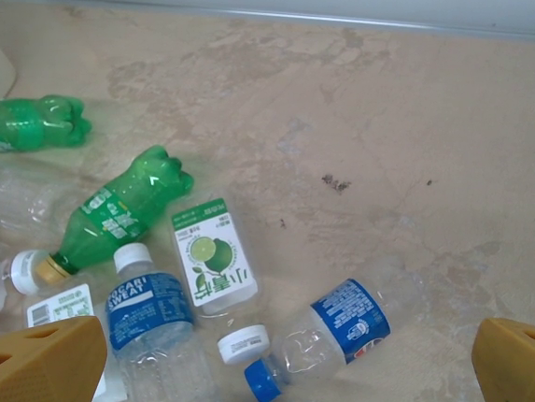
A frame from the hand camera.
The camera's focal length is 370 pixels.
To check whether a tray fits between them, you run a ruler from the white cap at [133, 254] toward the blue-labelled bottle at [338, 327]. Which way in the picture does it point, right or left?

Right.

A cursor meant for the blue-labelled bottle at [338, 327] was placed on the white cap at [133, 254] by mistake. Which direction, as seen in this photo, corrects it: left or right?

Right.

